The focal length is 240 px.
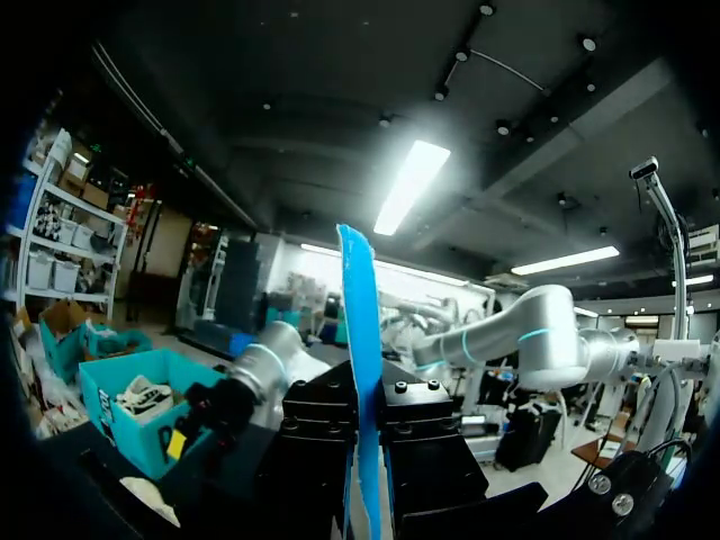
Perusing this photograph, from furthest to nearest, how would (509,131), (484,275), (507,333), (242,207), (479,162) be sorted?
(484,275) → (242,207) → (479,162) → (509,131) → (507,333)

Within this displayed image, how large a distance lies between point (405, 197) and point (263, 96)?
1900mm

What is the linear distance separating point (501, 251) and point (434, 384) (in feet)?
14.062

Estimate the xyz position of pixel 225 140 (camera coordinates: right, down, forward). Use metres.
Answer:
(-1.932, -1.871, 2.452)

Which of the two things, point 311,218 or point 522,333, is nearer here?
point 522,333

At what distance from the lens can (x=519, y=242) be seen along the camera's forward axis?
3167 millimetres

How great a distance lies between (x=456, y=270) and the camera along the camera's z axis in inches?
168.64

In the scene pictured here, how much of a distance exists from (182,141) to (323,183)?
2.170 metres

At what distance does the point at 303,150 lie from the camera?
2.557 meters

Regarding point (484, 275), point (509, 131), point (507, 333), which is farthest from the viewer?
point (484, 275)

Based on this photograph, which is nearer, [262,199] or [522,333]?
[522,333]

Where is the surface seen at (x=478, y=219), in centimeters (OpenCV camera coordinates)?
(158.7, -79.2, 302.8)

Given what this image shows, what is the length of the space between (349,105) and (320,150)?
0.798 meters

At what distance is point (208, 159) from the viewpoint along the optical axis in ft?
7.831

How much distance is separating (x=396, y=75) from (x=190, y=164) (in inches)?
115.01

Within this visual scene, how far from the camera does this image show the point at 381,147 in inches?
91.70

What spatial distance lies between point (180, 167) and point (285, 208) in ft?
7.261

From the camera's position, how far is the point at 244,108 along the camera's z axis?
195.1 centimetres

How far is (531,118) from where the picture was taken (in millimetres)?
1293

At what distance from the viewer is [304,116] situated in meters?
2.053

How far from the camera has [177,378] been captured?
584 millimetres

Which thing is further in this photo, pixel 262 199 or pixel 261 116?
pixel 262 199

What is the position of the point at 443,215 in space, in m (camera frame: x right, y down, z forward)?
(1.013, -0.791, 2.920)
